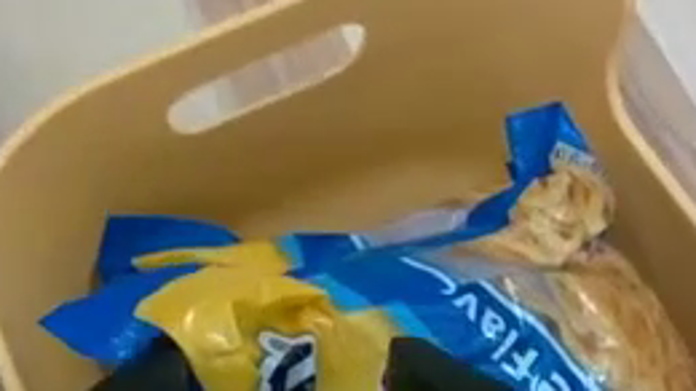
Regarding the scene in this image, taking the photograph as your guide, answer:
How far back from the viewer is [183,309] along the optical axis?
0.127m

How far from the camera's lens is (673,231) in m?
0.180

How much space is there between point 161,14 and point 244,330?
157 millimetres

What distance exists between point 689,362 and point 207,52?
0.107 metres

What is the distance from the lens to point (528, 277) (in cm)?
15.2

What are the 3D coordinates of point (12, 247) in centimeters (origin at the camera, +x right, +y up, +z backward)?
(-5.8, -0.9, -14.2)

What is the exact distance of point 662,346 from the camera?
0.167 m

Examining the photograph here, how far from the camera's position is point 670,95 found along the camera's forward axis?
258mm

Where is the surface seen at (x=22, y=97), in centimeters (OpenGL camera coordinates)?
(-9.5, 2.9, -24.3)

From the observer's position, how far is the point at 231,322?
12.7 cm

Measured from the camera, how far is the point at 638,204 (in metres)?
0.184

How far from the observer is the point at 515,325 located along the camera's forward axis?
143 mm

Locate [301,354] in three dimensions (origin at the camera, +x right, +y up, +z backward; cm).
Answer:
(-0.7, -2.3, -12.7)

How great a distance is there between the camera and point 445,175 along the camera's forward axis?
219 mm
